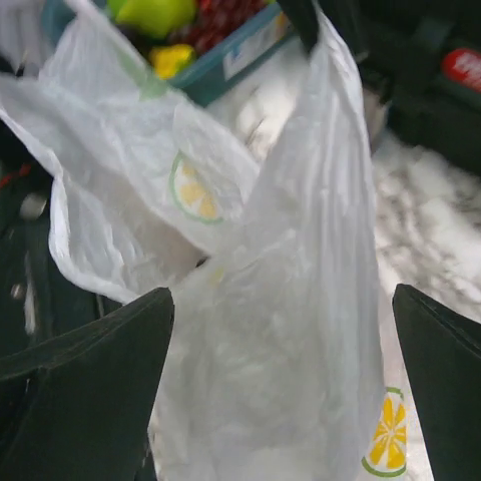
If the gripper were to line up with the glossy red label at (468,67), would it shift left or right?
Right.
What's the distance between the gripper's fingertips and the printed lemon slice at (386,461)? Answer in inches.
About 10.0 inches.
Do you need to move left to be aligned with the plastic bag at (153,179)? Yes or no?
Yes.
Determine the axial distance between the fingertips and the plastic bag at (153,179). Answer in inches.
About 5.4 inches.
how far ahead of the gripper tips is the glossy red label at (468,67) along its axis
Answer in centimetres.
About 22.7 centimetres.
